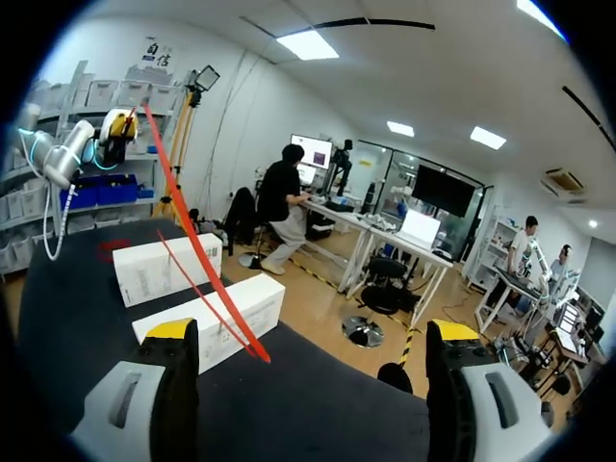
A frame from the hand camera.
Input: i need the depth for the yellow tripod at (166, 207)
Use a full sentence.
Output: The distance between the lens and the yellow tripod at (166, 207) is 157 centimetres.
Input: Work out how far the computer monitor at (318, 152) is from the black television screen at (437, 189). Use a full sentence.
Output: The direct distance between the computer monitor at (318, 152) and the black television screen at (437, 189) works out to 145 centimetres.
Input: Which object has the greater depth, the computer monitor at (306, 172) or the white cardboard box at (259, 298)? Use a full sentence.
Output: Comparing the computer monitor at (306, 172) with the white cardboard box at (259, 298), the object at greater depth is the computer monitor.
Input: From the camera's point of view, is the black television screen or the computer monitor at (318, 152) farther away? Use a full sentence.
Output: As for the computer monitor at (318, 152) and the black television screen, the farther away is the computer monitor.
